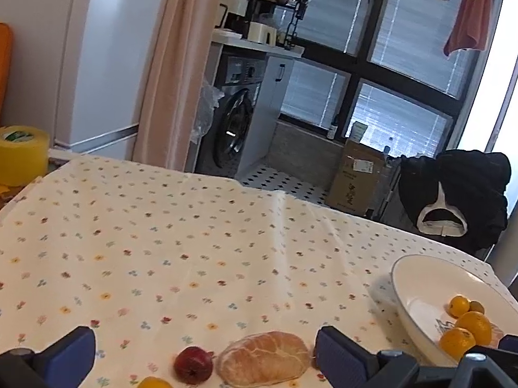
<question>In image coordinates, must the small dark red fruit @ (x=193, y=364) move up or down to reach the white plate @ (x=418, y=277)?</question>
<answer>up</answer>
<question>left or right: which way does the white plate @ (x=418, y=277) go to reach the peeled citrus segment?</question>
<answer>left</answer>
<question>To get to the small dark red fruit @ (x=193, y=364) in this view, which way must the white plate @ (x=418, y=277) slide, left or right?</question>
<answer>left</answer>
<question>Direction in the image for moving the peeled citrus segment to the yellow tape roll? Answer up or down.</question>
<answer>up</answer>
<question>Would a person carrying the peeled citrus segment over to the yellow tape roll have to move it toward the right or the left side of the photo?</question>
<answer>left</answer>
